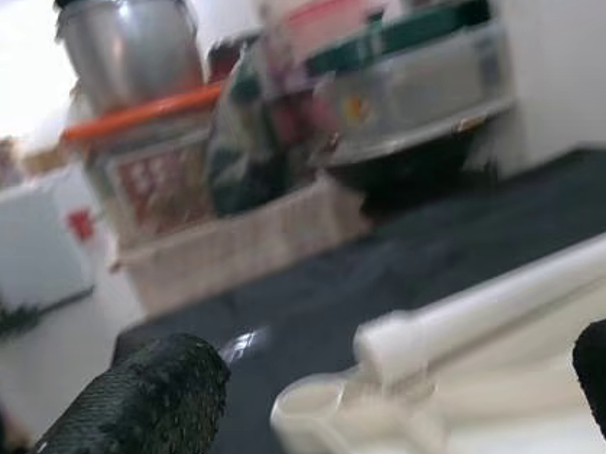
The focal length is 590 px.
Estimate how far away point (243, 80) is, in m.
1.23
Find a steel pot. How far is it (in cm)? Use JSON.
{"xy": [129, 35], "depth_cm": 115.7}
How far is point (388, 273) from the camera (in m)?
0.68
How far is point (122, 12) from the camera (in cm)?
114.1
